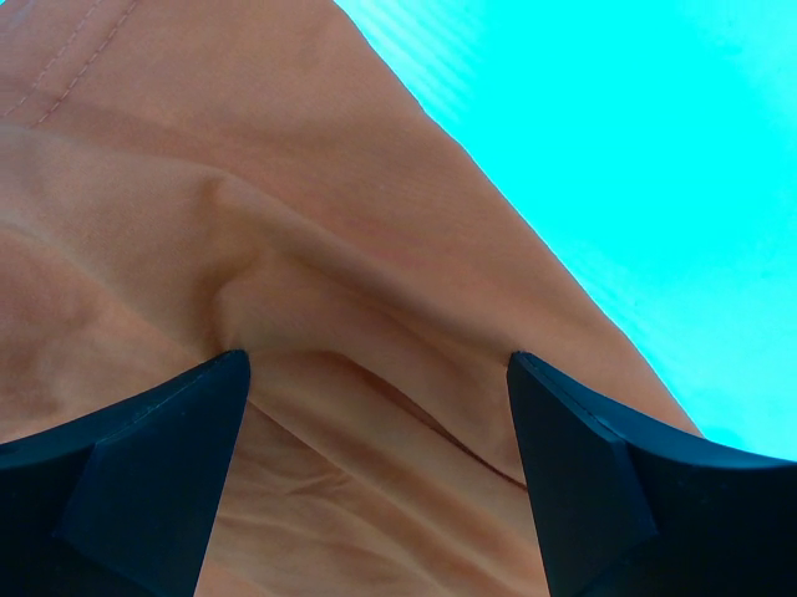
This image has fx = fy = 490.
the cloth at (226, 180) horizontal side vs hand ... left
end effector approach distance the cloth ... 2.6 cm
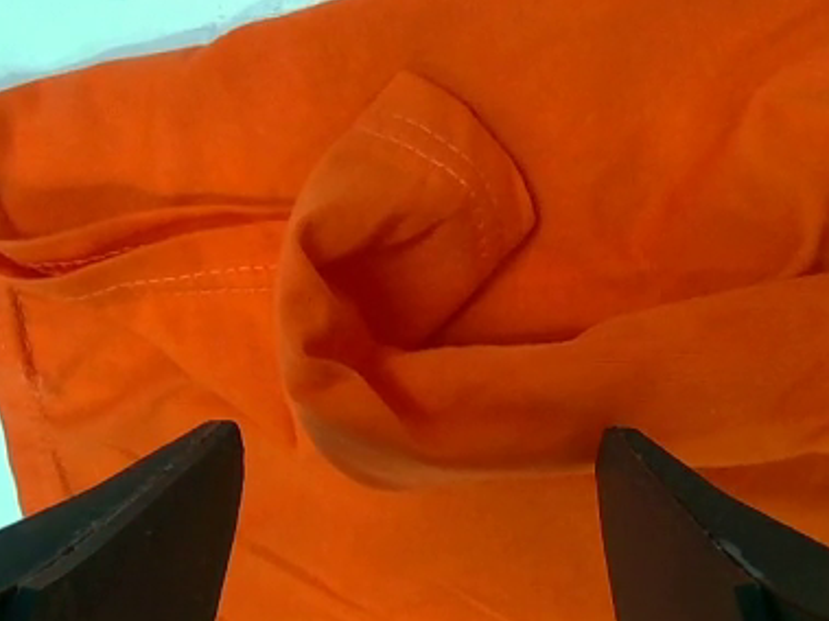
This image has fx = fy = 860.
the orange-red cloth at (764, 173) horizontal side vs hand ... right
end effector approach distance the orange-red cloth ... 6.2 cm
